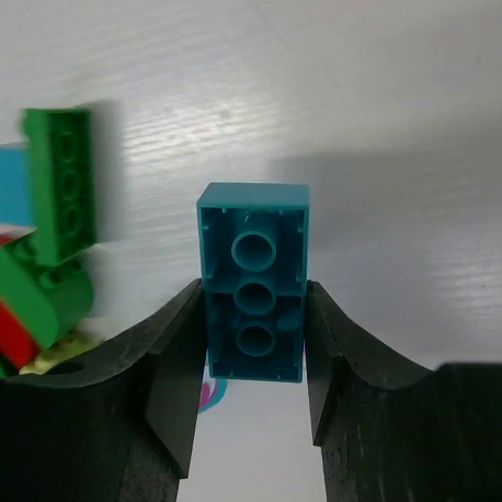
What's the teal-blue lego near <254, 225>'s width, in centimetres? The teal-blue lego near <254, 225>: about 3.0 cm.
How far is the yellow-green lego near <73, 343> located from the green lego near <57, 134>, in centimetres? Looks like 10.6 cm.
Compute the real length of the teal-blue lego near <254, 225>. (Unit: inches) close to 2.4 in
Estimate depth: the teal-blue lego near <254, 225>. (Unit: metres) It's roughly 0.120 m from the lens.
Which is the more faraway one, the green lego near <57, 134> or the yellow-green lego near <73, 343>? My answer is the yellow-green lego.
